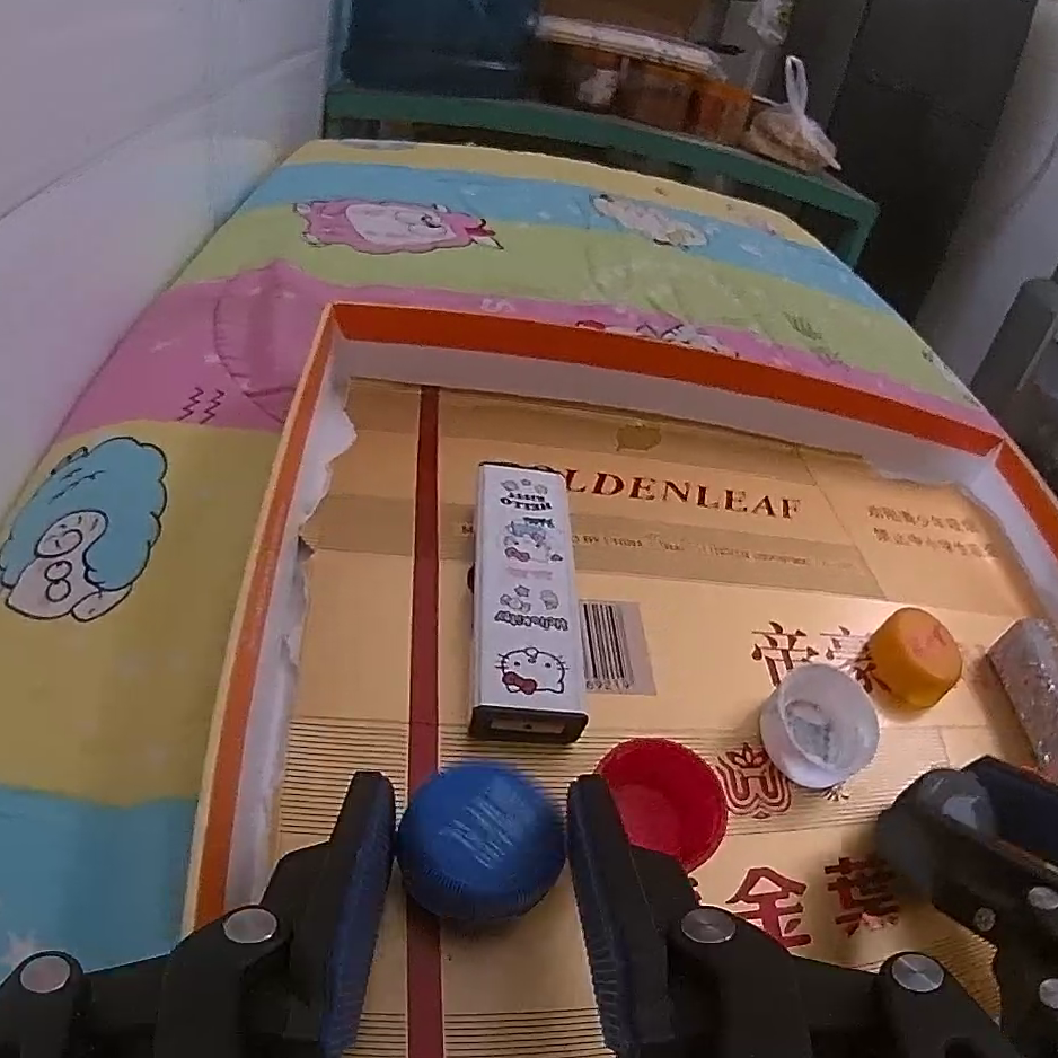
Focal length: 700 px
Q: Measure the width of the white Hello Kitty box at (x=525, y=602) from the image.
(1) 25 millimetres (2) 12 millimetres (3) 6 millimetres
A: (1)
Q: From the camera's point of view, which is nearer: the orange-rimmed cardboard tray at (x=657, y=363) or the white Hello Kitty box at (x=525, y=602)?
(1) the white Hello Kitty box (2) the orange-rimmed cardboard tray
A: (1)
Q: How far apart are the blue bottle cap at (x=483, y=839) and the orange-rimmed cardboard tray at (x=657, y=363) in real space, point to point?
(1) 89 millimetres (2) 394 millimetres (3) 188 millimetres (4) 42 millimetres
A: (3)
